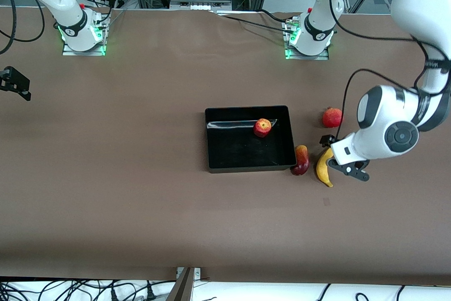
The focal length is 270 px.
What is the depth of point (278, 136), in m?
1.123
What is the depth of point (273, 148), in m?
1.115
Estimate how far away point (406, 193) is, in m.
1.051
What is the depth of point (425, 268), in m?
0.972
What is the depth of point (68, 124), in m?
1.148
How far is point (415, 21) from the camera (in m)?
0.585
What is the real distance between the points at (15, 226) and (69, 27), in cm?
81.4
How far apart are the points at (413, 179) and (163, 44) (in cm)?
117.9
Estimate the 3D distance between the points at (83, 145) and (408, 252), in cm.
128.6
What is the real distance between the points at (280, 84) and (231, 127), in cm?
30.5
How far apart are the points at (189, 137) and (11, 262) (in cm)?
78.8
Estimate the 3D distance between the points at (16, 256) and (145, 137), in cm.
62.9
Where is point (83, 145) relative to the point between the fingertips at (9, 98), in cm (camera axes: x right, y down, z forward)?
0.3, 10.8, 44.5
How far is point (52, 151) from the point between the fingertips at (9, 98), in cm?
47.1
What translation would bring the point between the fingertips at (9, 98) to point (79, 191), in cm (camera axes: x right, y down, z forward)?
1.2, 28.8, 38.5
